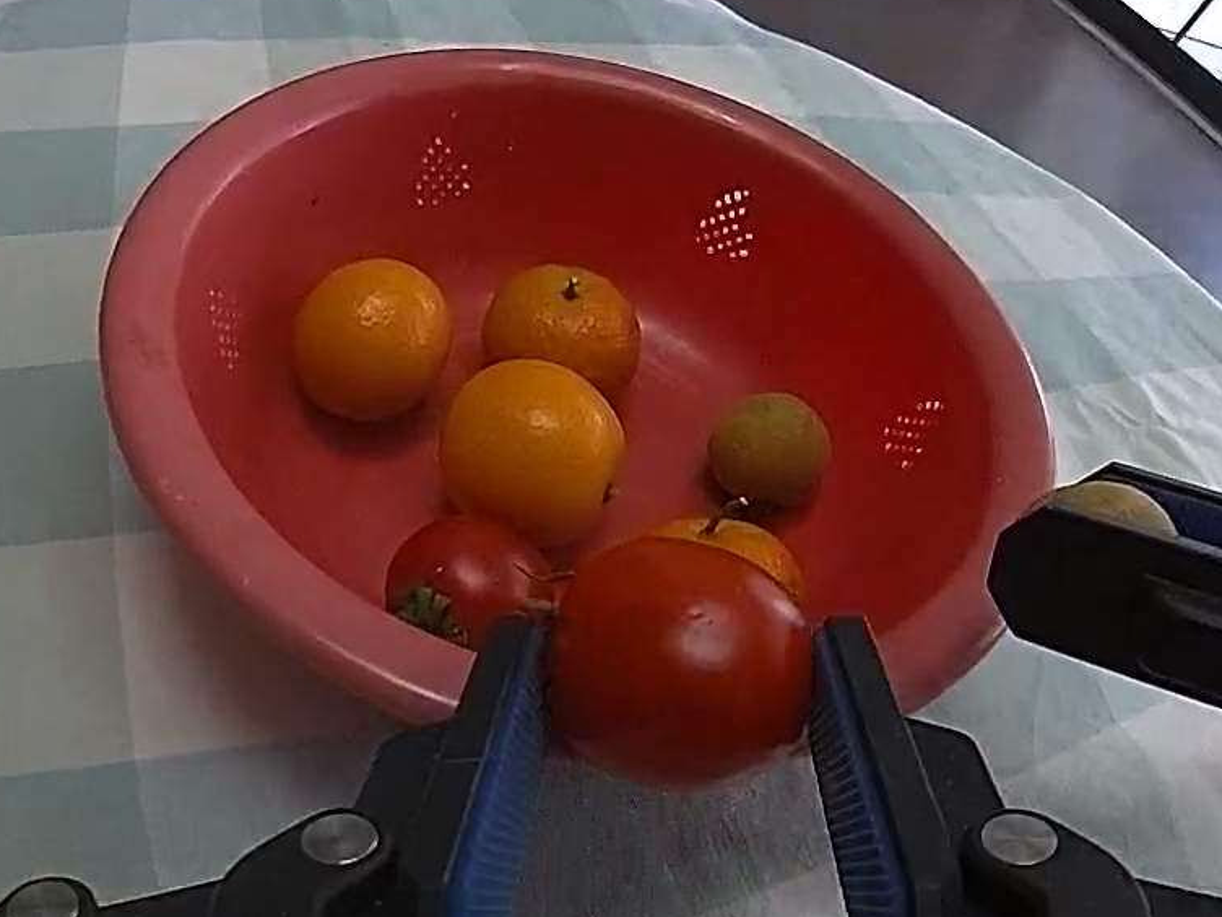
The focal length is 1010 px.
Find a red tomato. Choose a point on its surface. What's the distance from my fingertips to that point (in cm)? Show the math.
Where the fingertips would meet: at (674, 655), depth: about 13.1 cm
Red tomato: at (684, 660), depth: about 10.7 cm
Ahead = object depth - fingertip depth = 10.7 - 13.1 = -2.4 cm
Right of the fingertips: about 0.1 cm
Down from the fingertips: about -0.6 cm
Straight-line distance = sqrt(ahead^2 + right^2 + down^2) = sqrt((-2.4)^2 + 0.1^2 + (-0.6)^2) = 2.5 cm
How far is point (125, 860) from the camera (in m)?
0.141
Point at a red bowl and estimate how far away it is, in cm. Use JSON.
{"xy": [766, 264], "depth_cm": 26.8}
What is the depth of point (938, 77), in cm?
176.0
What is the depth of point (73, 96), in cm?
28.0
